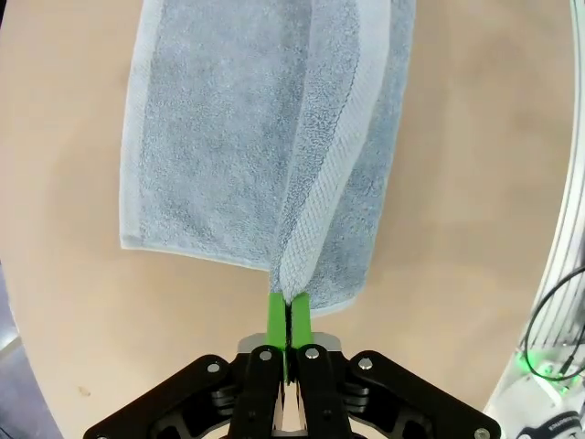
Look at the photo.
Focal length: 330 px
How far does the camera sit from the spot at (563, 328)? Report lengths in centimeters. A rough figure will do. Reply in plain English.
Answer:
The z-distance from the camera to the spot at (563, 328) is 42 centimeters.
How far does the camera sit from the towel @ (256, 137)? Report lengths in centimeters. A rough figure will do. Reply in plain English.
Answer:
The z-distance from the camera to the towel @ (256, 137) is 24 centimeters.
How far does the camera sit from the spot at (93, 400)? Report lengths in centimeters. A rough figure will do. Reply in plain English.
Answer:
The z-distance from the camera to the spot at (93, 400) is 34 centimeters.
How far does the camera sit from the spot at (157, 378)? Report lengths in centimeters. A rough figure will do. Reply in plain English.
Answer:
The z-distance from the camera to the spot at (157, 378) is 31 centimeters.
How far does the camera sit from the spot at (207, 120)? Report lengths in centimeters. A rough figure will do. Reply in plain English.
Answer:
The z-distance from the camera to the spot at (207, 120) is 24 centimeters.
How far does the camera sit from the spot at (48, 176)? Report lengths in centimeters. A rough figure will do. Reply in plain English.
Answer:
The z-distance from the camera to the spot at (48, 176) is 26 centimeters.
